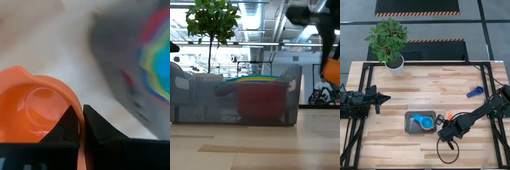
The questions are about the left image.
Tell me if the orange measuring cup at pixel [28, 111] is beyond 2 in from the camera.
yes
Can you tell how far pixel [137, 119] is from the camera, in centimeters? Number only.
25.0
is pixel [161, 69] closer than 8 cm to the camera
no
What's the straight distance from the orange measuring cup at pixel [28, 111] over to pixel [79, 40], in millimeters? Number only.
90
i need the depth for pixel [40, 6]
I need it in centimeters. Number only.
13.3
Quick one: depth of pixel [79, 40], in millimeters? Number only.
162
